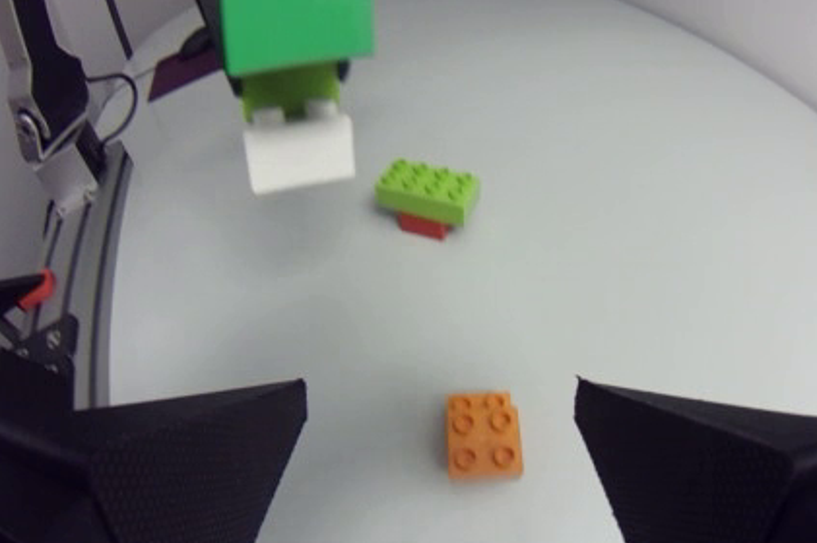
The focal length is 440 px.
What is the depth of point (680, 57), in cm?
52.0
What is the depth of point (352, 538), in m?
0.186
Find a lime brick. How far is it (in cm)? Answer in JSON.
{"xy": [429, 183], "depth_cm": 28.1}
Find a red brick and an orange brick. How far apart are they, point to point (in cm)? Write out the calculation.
Red brick: at (422, 227), depth ≈ 30.4 cm
Orange brick: at (484, 435), depth ≈ 18.0 cm
Gap in the image plane ≈ 10.7 cm
Depth gap = 30.4 − 18.0 = 12.4 cm
Distance = √(gap in the image plane² + depth gap²) = √(10.7² + 12.4²) = 16.4 cm
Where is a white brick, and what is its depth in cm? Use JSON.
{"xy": [303, 152], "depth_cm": 11.6}
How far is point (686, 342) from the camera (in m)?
0.243
